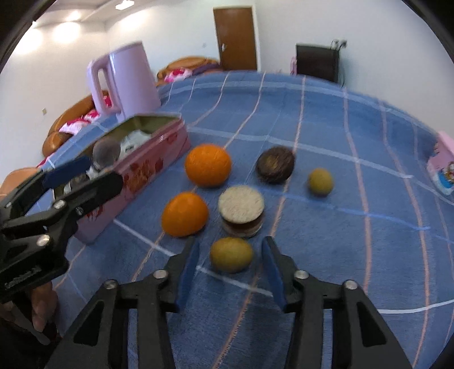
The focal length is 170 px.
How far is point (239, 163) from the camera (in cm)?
19.9
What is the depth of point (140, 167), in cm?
17.7
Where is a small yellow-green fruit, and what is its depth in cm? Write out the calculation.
Position in the image: (231, 255)
Edges: (210, 252), (253, 257)
Span in pixels = √((253 - 210)² + (257 - 252)²) = 43 px
Physical span ≈ 2.9 cm
Distance = focal length × physical span / span in pixels = 170 × 2.9 / 43 = 11.5 cm
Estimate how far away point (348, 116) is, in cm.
24.6
